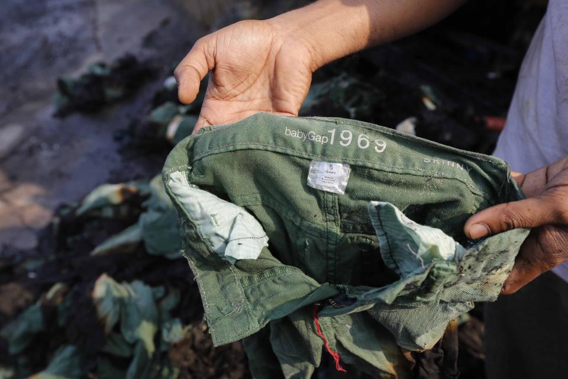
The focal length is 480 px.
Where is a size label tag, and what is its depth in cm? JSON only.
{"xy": [328, 176], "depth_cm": 33.6}
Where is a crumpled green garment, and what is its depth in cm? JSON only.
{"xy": [147, 224], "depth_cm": 74.9}
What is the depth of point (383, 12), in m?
0.488
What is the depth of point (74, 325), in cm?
67.0
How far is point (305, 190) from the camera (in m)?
0.347
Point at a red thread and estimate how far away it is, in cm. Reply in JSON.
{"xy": [325, 341], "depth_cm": 36.2}
